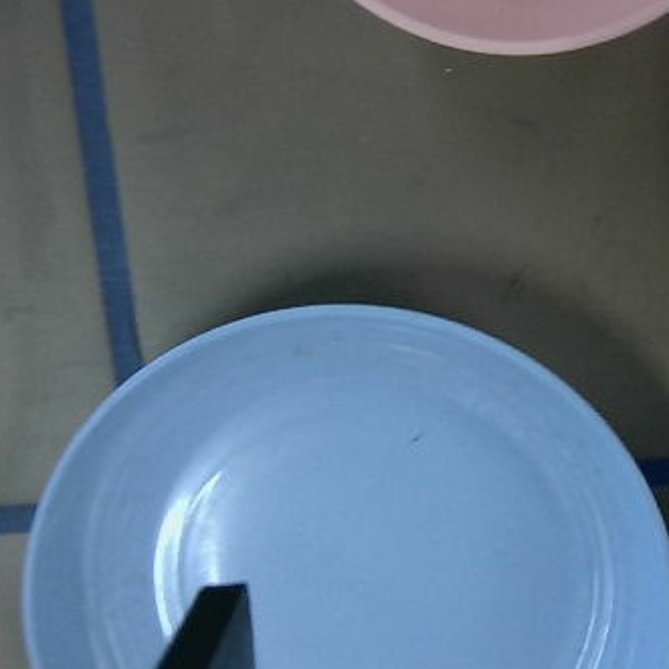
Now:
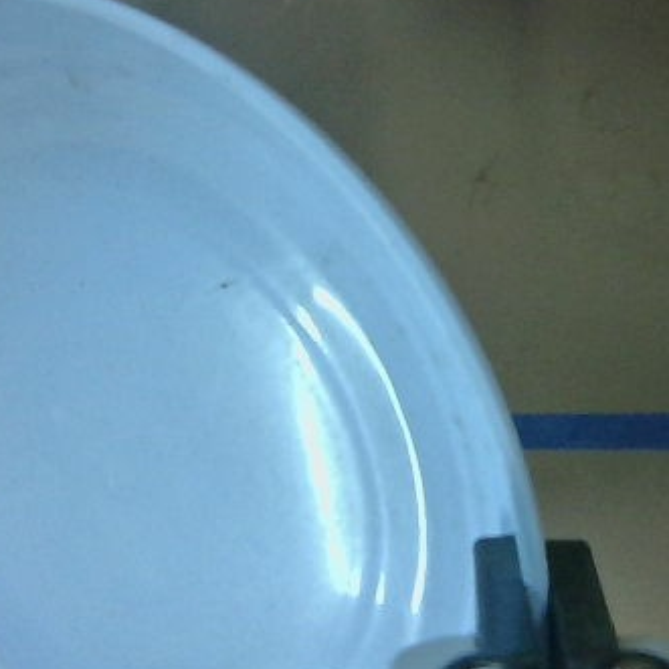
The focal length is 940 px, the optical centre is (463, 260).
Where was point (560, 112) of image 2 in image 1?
[576, 230]
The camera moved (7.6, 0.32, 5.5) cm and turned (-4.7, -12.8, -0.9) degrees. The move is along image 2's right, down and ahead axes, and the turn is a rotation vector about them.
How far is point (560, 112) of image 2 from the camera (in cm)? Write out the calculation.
Match in image 1: (576, 230)
Lens distortion: small
Corrected for the turn = (576, 230) rotated by (4.7, 12.8, 0.9) degrees = (801, 152)
Shift in x = 801 - 560 = 241 px
Pixels from centre = 801 - 463 = 338 px
Depth = (focal length · move right - pixels from centre · move ahead) / shift = (940 · 7.6 - 338 · 5.5) / 241 = (7144 - 1859) / 241 = 5285 / 241 = 21.9 cm
